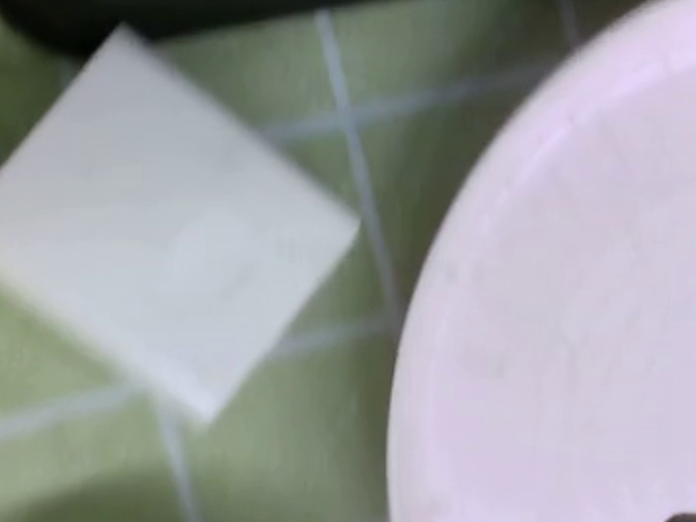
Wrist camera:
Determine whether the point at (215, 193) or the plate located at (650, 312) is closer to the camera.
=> The point at (215, 193)
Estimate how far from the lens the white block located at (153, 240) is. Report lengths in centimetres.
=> 22 cm
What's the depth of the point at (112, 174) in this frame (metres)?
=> 0.21 m
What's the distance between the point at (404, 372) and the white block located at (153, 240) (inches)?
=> 2 in
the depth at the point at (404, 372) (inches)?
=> 9 in
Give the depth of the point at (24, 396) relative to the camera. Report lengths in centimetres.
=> 23 cm
